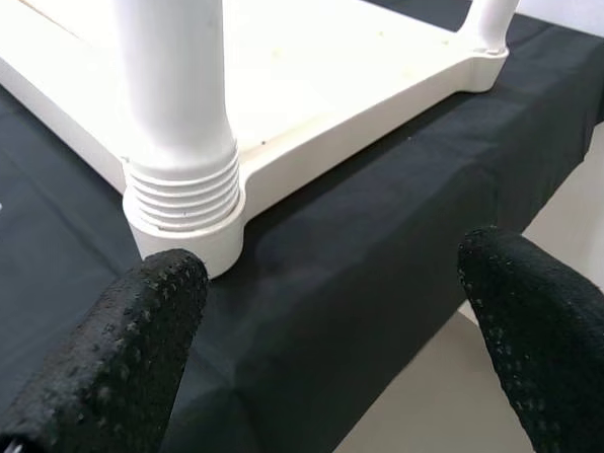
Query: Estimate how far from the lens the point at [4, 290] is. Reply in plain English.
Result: I'd estimate 7.1 in.
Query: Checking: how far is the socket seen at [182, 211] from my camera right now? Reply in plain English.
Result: Approximately 6.4 in.
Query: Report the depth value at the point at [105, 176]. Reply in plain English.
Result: About 8.9 in from the camera.
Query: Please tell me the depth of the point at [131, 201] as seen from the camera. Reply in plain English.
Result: Maybe 6.6 in.
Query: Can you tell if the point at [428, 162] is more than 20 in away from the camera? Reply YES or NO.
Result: NO
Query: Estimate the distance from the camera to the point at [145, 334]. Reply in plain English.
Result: 2.7 in, roughly.
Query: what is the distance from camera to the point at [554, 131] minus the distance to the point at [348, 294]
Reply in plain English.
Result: 6.5 in behind.
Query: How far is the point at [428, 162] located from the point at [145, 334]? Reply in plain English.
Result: It's about 9.8 in.
